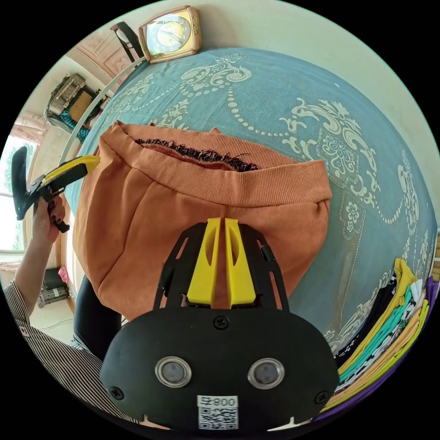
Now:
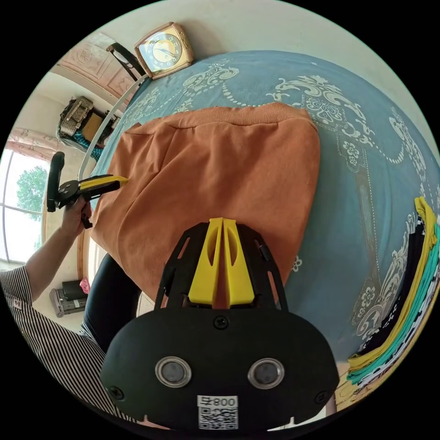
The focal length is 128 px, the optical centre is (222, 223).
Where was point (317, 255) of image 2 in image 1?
[290, 309]
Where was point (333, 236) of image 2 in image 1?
[308, 296]
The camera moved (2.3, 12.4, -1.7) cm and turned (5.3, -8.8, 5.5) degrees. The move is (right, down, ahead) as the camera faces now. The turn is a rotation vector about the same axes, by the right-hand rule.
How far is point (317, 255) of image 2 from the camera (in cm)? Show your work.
Match in image 1: (290, 309)
Lens distortion: too large to triangulate
Estimated depth ≈ 18.1 cm
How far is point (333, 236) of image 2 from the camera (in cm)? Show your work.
Match in image 1: (308, 296)
Lens distortion: too large to triangulate
Estimated depth ≈ 17.4 cm
